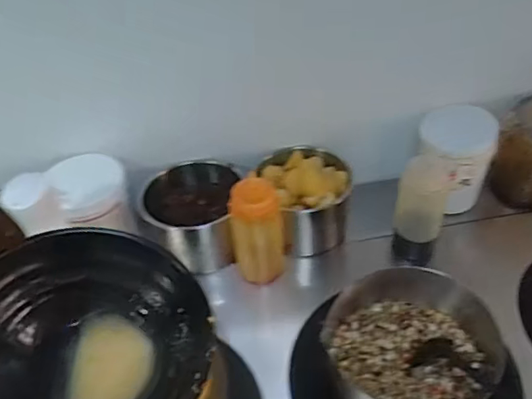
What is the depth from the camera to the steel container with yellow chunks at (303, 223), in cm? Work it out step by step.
Opposite edges: (303, 145), (303, 257)
True size parallel to the image plane ≈ 17.7 cm
Apparent size = 257 - 145 = 112 px
Focal length ≈ 510 px
Distance = focal length × true size / apparent size = 510 × 17.7 / 112 = 80.6 cm
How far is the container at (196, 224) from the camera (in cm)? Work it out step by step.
Opposite edges: (196, 160), (196, 274)
True size parallel to the image plane ≈ 17.1 cm
Apparent size = 274 - 160 = 114 px
Distance = focal length × true size / apparent size = 510 × 17.1 / 114 = 76.5 cm
